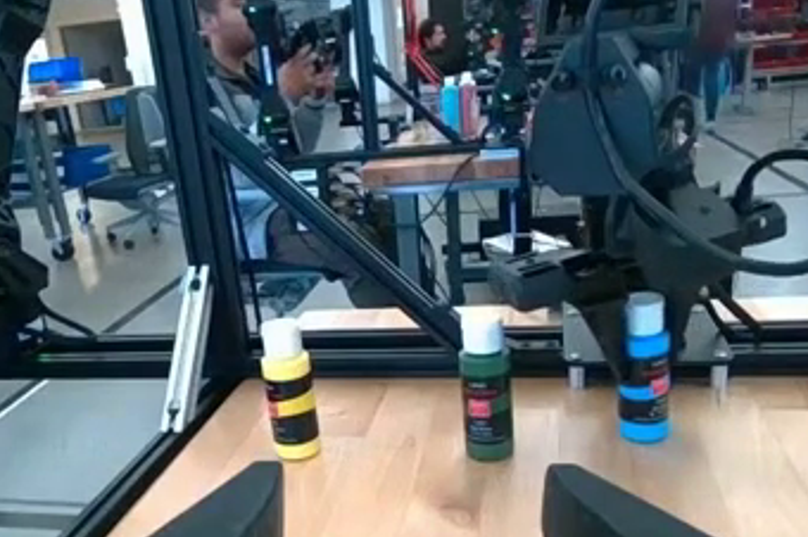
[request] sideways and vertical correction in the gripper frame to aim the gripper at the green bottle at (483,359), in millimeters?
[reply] 75 mm right, 118 mm down
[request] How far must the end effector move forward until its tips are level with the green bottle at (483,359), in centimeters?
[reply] 37.6 cm
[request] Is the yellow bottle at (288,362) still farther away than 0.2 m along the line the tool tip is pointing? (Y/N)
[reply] Y
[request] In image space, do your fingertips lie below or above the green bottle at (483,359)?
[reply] below
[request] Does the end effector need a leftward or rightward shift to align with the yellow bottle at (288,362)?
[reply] left
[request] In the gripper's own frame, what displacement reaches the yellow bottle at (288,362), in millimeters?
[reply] 54 mm left, 130 mm down, 404 mm forward
